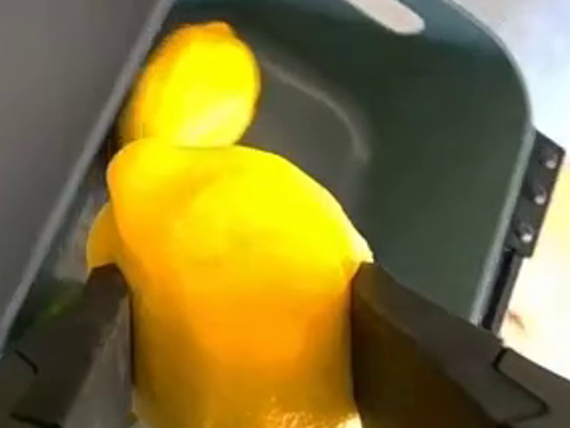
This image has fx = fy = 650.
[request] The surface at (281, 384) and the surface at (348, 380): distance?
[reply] 0.011 meters.
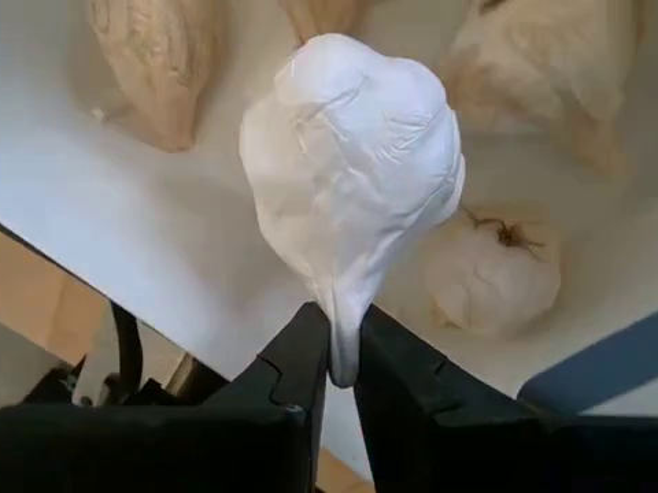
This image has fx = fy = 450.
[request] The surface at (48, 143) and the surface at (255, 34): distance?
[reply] 0.075 meters.
